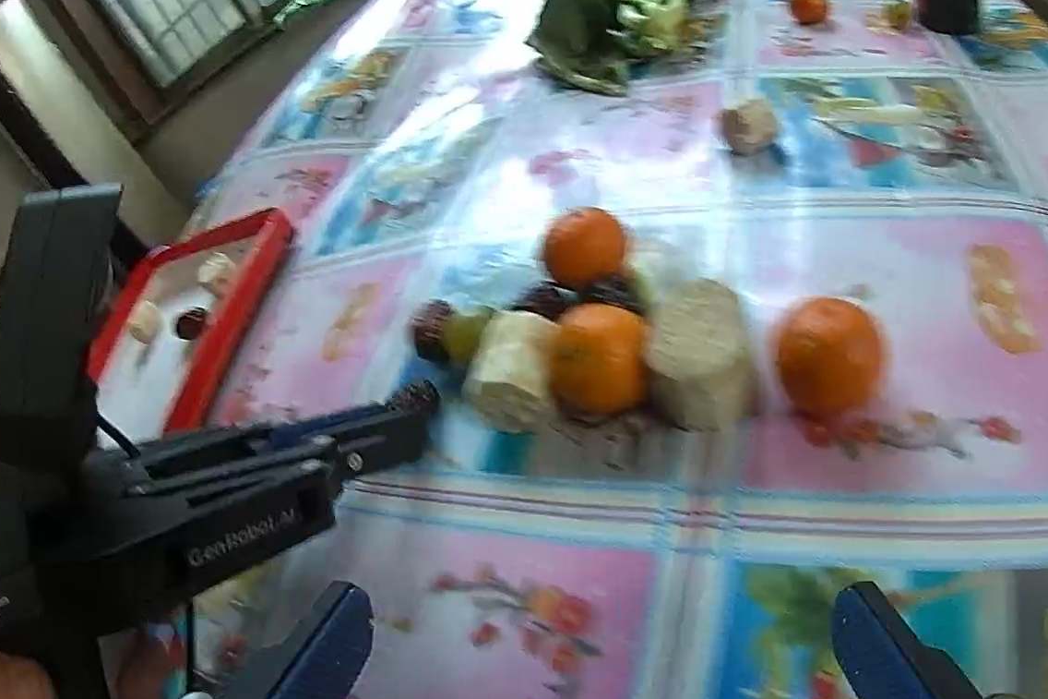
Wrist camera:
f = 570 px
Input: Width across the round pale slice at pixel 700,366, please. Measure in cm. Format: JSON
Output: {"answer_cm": 3.1}
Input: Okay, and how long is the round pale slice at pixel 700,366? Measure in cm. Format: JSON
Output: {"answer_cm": 4.7}
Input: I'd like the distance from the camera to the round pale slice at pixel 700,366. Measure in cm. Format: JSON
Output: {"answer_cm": 16.0}
